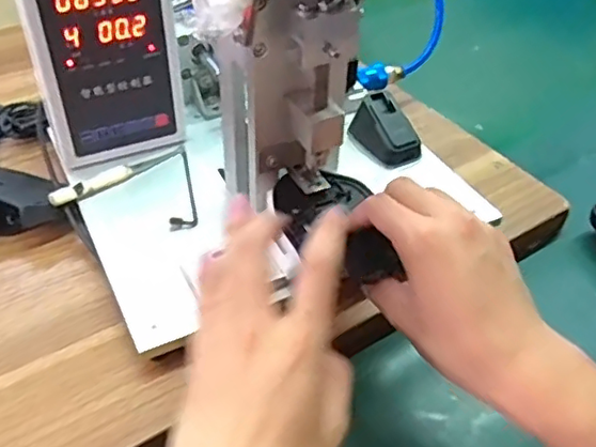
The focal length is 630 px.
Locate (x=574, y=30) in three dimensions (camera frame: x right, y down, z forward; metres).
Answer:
(0.533, -0.372, 1.216)

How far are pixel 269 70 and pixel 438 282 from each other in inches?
6.63

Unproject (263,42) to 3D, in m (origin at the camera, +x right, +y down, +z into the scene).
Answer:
(-0.021, -0.109, 0.381)

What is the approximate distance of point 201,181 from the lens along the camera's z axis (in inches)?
20.67

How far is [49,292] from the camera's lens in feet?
1.517

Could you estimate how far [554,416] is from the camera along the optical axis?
12.59 inches

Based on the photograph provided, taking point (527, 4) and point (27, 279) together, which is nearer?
point (27, 279)

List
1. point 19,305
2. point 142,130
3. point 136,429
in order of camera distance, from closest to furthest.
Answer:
point 136,429, point 19,305, point 142,130

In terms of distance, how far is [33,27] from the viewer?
1.471ft

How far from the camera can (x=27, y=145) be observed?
591 millimetres

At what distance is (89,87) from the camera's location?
49.4 centimetres

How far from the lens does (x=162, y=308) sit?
0.425m

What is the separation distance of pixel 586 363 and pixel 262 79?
25.2 centimetres

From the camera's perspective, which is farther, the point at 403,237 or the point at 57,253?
the point at 57,253

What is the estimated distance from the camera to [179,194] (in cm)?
51.2

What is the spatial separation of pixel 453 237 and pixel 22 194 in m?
0.342

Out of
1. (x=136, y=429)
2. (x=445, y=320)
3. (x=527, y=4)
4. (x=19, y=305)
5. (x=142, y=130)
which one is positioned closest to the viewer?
(x=445, y=320)

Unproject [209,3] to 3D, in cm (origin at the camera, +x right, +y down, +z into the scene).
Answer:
(-4.9, -12.3, 35.3)

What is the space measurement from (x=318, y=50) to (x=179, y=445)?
22.9cm

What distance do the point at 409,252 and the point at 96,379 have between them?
22.1cm

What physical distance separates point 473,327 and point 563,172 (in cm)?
40.2

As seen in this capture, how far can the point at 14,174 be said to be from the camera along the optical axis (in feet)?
1.788

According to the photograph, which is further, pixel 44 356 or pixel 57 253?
pixel 57 253
